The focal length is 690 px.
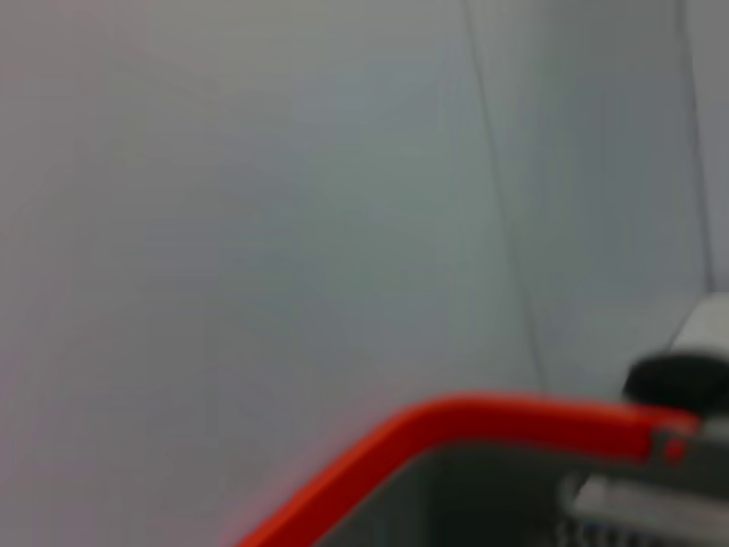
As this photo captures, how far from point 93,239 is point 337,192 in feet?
0.436

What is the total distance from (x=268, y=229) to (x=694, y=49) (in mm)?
597

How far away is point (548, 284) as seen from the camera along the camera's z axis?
531 millimetres

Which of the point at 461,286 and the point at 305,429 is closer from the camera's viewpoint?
the point at 305,429

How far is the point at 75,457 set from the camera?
9.72 inches

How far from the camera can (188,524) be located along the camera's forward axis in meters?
0.284

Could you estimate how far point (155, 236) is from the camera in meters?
0.269

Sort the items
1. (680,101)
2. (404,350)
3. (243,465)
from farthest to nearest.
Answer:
1. (680,101)
2. (404,350)
3. (243,465)

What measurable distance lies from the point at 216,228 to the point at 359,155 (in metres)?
0.101

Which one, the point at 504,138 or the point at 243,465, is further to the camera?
the point at 504,138

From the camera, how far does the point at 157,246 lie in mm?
270

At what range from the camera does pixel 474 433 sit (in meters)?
0.352

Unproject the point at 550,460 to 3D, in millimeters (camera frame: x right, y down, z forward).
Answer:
(93, 88, 335)

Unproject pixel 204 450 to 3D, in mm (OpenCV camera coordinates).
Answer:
(-63, 72, 289)

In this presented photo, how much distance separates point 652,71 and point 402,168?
1.376 ft

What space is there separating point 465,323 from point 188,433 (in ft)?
0.703

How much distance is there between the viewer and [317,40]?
33.3 centimetres

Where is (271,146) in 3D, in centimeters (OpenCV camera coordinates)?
(-3.9, -6.0, 31.3)

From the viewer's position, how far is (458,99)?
43.2cm

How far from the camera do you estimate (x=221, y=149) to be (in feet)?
0.957

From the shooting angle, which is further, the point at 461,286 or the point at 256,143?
the point at 461,286

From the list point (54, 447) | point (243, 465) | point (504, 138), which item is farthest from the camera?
point (504, 138)
